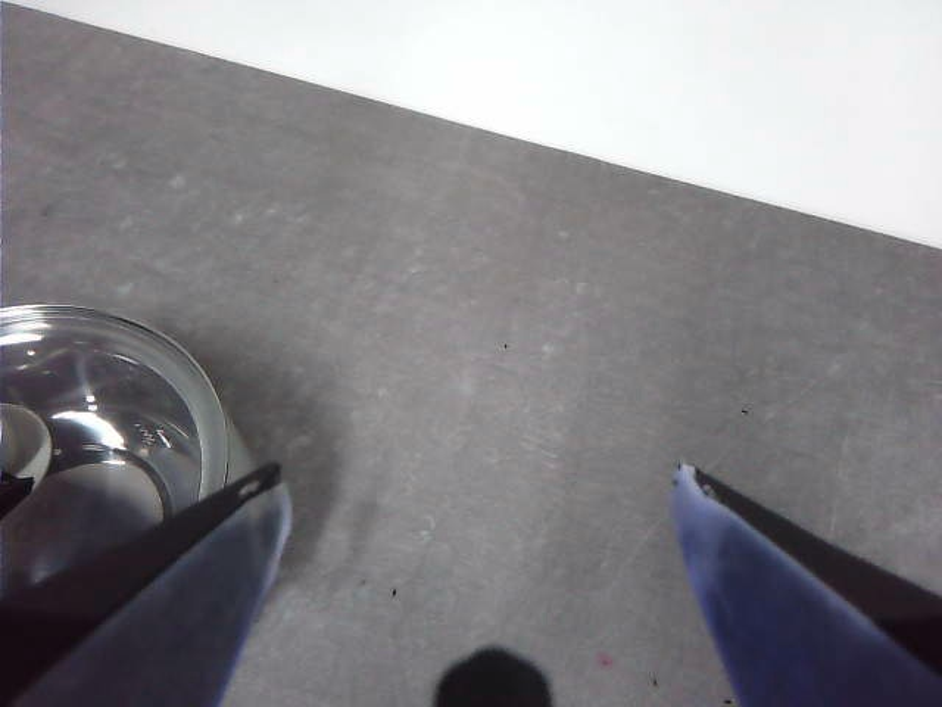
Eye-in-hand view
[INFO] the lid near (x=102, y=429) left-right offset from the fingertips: left 267 millimetres
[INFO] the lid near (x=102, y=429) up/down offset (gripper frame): down 149 millimetres
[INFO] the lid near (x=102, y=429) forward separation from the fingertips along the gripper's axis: 304 millimetres
